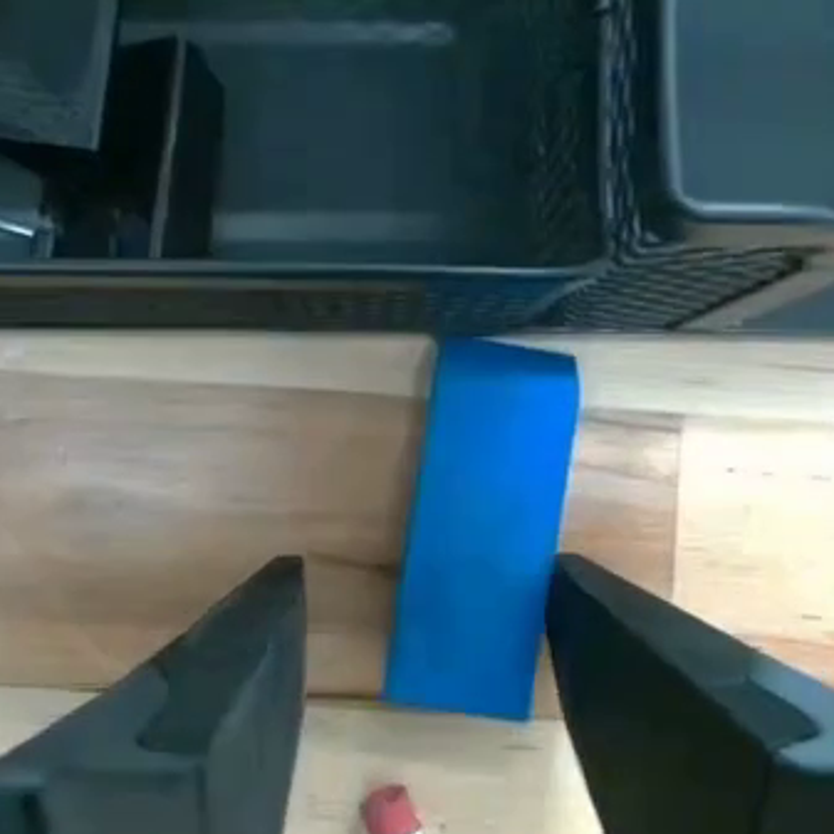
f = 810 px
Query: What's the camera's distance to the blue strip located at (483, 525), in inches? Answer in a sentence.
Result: The blue strip located at (483, 525) lies at roughly 4.2 in from the camera.
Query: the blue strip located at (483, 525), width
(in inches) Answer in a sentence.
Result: The blue strip located at (483, 525) measures 0.8 in across.
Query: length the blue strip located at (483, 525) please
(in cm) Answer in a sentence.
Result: End to end, the blue strip located at (483, 525) spans about 4.9 cm.
